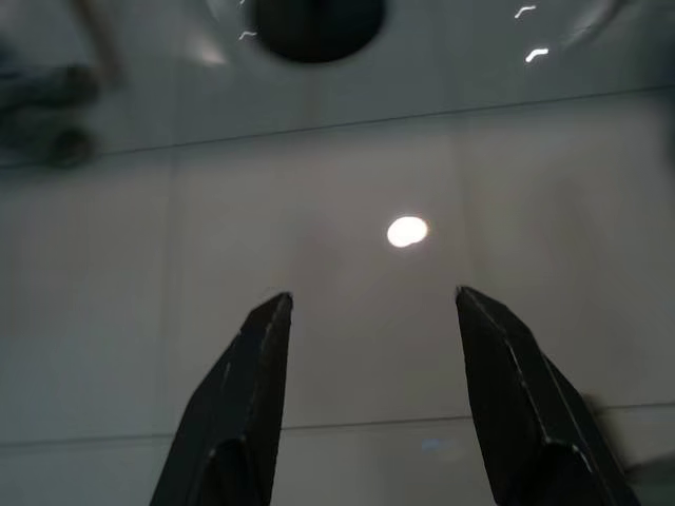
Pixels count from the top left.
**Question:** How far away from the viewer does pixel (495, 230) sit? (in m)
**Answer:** About 0.803 meters from the camera.

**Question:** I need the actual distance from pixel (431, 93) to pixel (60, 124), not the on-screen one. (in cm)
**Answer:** Straight line: 81.5 centimeters.

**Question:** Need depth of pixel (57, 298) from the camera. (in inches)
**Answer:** That's 34.9 inches.

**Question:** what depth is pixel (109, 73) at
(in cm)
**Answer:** Estimated at 100.6 centimeters.

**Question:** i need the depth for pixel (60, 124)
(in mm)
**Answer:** 972 millimeters or so.

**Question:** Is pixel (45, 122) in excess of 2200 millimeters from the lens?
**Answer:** no

